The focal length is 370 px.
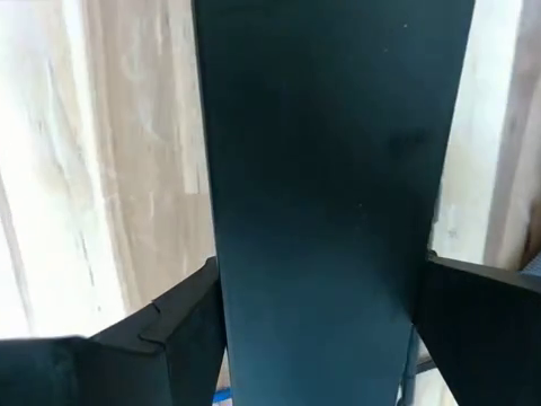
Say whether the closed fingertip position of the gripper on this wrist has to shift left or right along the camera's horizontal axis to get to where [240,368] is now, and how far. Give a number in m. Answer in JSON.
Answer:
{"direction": "left", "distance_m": 0.022}

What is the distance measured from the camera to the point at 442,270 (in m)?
0.085

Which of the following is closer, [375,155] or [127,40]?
[375,155]

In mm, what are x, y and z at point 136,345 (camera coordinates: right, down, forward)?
(-21, 22, 57)

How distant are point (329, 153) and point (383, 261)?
0.096ft

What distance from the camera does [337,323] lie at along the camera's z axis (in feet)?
0.290

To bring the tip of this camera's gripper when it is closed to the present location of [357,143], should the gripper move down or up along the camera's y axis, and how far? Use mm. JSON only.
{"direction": "up", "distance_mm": 31}

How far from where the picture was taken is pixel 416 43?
0.203ft

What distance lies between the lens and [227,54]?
63 mm

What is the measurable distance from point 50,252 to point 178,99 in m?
0.102

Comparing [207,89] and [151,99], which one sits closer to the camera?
[207,89]

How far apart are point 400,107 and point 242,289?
51 millimetres

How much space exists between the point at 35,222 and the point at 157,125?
3.17 inches

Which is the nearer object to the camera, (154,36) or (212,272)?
(212,272)

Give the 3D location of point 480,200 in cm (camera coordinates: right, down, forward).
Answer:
(9.0, -0.1, 15.3)

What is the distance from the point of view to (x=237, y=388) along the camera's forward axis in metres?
0.094

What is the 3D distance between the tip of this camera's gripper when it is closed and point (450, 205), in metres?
0.081

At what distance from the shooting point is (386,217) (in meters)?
0.078

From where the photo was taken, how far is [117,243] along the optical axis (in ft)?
0.583

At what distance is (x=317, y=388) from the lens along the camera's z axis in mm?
95

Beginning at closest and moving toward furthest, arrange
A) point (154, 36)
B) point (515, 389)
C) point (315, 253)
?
point (515, 389) < point (315, 253) < point (154, 36)

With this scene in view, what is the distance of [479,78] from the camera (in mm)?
141

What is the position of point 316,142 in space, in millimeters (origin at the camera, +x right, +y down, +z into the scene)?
(9, -12, 70)

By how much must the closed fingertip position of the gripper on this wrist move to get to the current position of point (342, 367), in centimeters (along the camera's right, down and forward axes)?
(0.5, 2.3, -1.5)

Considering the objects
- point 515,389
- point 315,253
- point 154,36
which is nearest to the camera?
point 515,389

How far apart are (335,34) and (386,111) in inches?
0.65

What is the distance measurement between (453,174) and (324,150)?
0.105 metres
